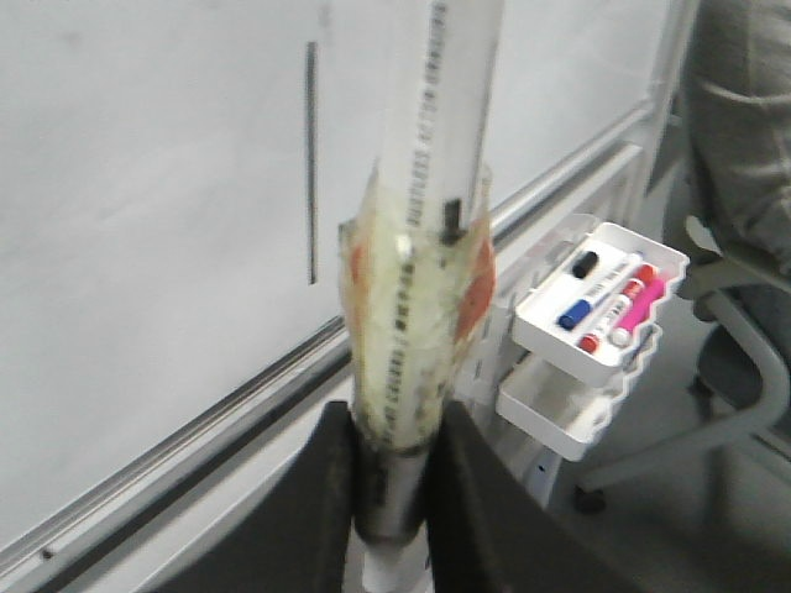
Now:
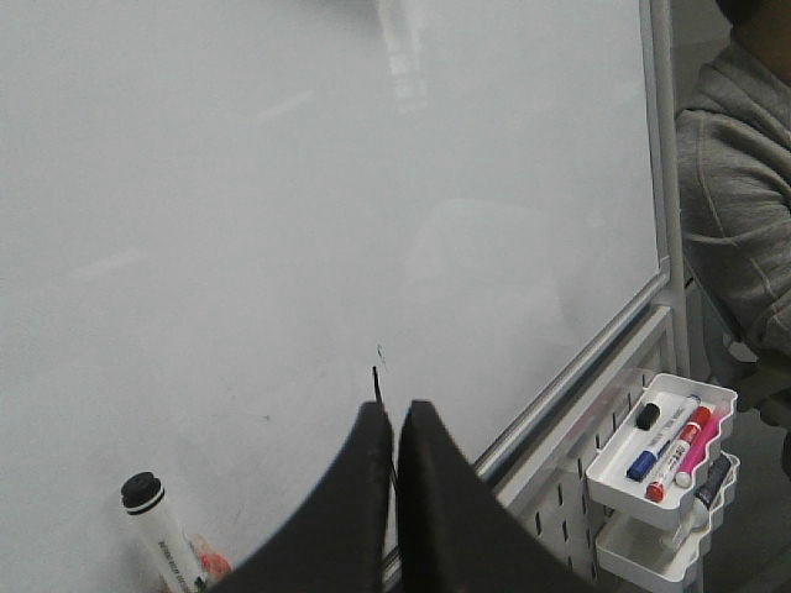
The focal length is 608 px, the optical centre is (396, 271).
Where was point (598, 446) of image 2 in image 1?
[533, 285]
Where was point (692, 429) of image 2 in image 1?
[635, 286]
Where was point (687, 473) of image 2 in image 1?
[627, 331]
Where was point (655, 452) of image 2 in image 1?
[592, 303]
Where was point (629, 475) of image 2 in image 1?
[561, 321]
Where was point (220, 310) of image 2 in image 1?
out of view
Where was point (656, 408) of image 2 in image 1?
[597, 258]
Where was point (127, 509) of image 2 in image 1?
out of view
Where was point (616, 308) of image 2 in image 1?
[604, 123]
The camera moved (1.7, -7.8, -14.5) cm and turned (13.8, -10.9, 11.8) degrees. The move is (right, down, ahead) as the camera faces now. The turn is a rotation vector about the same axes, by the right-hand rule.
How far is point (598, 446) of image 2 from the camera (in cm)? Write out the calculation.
Same point in image 1: (533, 285)
Lens distortion: small
Without the rotation = (533, 285) rotated by (-13.8, 10.9, -11.8) degrees = (684, 396)
Parallax in x = 684 - 598 = 86 px
Pixels from centre = 684 - 396 = 288 px
Depth = (focal length * move right - pixels from centre * move ahead) / parallax = (608 * 1.7 - 288 * (-14.5)) / 86 = (1033.6 - (-4176)) / 86 = 5209.6 / 86 = 60.6 cm
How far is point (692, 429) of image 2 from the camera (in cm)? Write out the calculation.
Same point in image 1: (635, 286)
Lens distortion: small
Without the rotation = (635, 286) rotated by (-13.8, 10.9, -11.8) degrees = (804, 375)
Parallax in x = 804 - 692 = 112 px
Pixels from centre = 804 - 396 = 408 px
Depth = (focal length * move right - pixels from centre * move ahead) / parallax = (608 * 1.7 - 408 * (-14.5)) / 112 = (1033.6 - (-5916)) / 112 = 6949.6 / 112 = 62.1 cm
